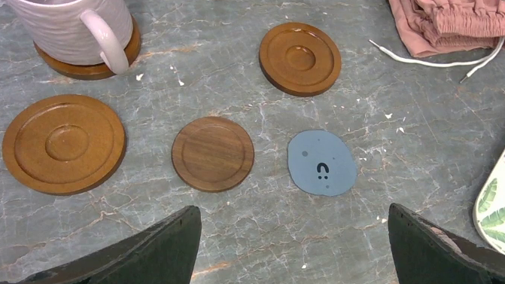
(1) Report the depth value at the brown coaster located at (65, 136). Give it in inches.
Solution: 13.1
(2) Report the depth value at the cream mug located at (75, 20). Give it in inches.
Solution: 11.7
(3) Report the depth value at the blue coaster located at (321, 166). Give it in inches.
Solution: 15.3
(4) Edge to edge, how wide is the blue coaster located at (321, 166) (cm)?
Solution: 8.2
